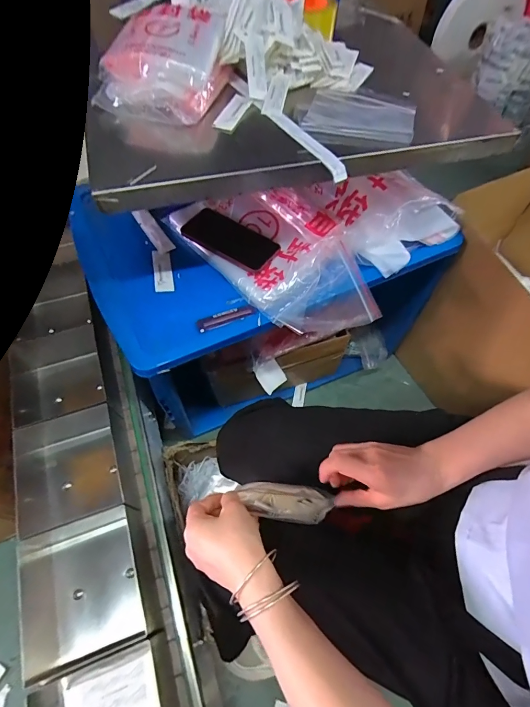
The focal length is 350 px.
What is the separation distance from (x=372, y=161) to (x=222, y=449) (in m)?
0.448

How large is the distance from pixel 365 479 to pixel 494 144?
1.709 feet

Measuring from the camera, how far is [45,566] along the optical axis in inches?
18.45

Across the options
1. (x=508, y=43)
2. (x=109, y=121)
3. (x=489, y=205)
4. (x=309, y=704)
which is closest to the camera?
(x=309, y=704)

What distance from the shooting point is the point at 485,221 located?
0.815m

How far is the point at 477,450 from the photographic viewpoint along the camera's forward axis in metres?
0.358

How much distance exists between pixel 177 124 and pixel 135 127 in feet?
0.247

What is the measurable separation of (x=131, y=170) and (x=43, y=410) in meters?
0.421

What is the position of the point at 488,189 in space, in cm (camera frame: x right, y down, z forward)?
(46.8, -34.0, 73.9)

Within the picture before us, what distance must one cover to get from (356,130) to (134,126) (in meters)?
0.315

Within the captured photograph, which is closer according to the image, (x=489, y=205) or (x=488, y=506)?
(x=488, y=506)

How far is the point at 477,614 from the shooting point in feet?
1.063

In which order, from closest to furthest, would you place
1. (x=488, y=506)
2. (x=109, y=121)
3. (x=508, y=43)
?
(x=488, y=506)
(x=109, y=121)
(x=508, y=43)

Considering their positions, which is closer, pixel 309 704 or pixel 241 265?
pixel 309 704

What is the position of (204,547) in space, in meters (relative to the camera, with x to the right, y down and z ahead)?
(-0.058, 0.187, 0.329)

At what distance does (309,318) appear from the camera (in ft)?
1.777

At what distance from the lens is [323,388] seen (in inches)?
37.71

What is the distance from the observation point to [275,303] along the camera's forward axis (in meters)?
0.553

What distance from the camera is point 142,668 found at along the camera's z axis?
38.3 cm

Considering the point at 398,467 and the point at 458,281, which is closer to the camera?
the point at 398,467

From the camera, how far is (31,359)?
61.2 centimetres

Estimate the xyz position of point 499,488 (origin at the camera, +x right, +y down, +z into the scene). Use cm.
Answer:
(25.3, 14.5, 36.1)

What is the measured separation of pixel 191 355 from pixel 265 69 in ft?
1.443
